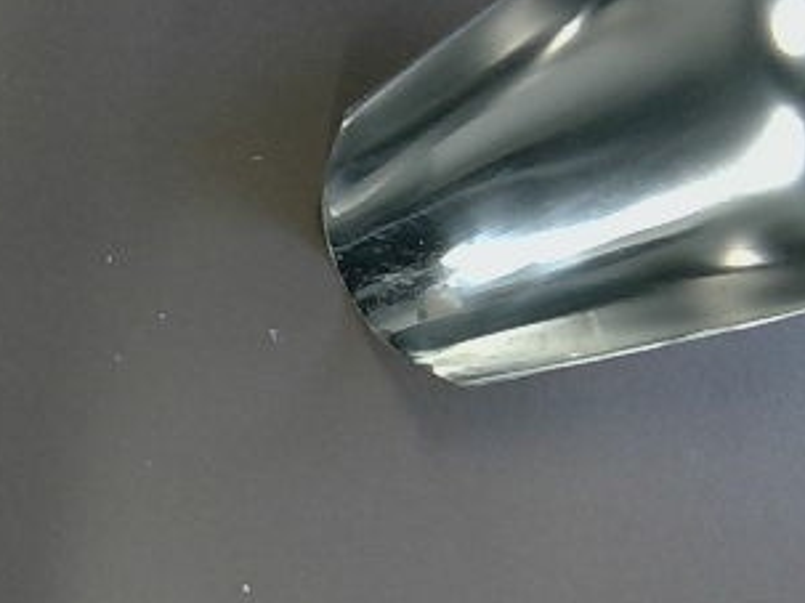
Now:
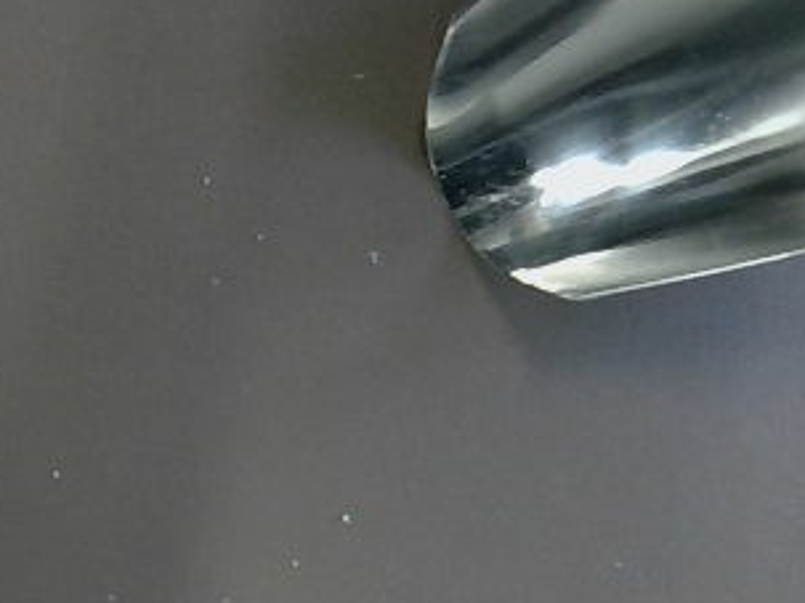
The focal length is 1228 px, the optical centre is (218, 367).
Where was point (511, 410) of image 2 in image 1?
[405, 484]
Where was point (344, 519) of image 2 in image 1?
[243, 589]
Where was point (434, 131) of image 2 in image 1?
[332, 214]
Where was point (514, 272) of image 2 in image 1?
[409, 354]
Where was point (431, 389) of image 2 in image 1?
[328, 464]
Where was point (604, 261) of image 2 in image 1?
[492, 345]
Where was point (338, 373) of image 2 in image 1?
[238, 449]
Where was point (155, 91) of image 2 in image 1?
[57, 172]
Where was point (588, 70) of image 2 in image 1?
[477, 161]
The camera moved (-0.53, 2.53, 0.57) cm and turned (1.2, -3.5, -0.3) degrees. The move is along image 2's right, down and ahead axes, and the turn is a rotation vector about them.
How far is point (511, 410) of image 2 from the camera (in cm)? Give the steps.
In image 1: (405, 484)
Lens distortion: small
Corrected for the turn = (405, 484) rotated by (-1.2, 3.5, 0.3) degrees = (482, 513)
Shift in y = 513 - 410 = 103 px
Pixels from centre = 513 - 367 = 146 px
Depth = (focal length · move down - pixels from centre · move ahead) / shift = (1228 · 2.53 - 146 · 0.57) / 103 = (3106.84 - 83.22) / 103 = 3023.62 / 103 = 29.4 cm
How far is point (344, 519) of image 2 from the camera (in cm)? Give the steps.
In image 1: (243, 589)
Lens distortion: small
Corrected for the turn = (243, 589) rotated by (-1.2, 3.5, 0.3) degrees = (317, 617)
Shift in y = 617 - 519 = 98 px
Pixels from centre = 617 - 367 = 250 px
Depth = (focal length · move down - pixels from centre · move ahead) / shift = (1228 · 2.53 - 250 · 0.57) / 98 = (3106.84 - 142.5) / 98 = 2964.34 / 98 = 30.2 cm
